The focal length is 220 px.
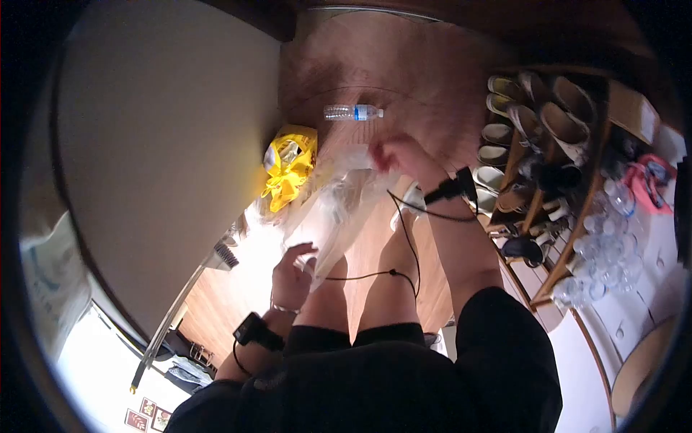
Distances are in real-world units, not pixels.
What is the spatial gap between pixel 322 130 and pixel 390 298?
669 mm

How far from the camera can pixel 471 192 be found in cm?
39.8

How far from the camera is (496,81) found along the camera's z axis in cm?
62.8

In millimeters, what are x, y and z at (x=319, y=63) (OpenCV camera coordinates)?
(-143, -583, 714)

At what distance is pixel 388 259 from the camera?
2.281 ft

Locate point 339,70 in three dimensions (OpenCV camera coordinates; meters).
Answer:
(-0.062, -0.553, 0.733)

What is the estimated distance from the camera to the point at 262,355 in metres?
0.33

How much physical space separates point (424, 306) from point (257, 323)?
4.335 ft

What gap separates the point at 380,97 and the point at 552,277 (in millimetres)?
861

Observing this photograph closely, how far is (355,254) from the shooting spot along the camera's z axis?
3.710ft

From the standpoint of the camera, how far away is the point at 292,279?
40.0 cm

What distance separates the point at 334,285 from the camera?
59.7cm

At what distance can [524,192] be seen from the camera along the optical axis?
64.0 cm

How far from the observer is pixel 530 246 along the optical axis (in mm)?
726

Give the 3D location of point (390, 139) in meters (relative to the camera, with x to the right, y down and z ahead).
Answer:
(0.067, -0.143, 0.409)
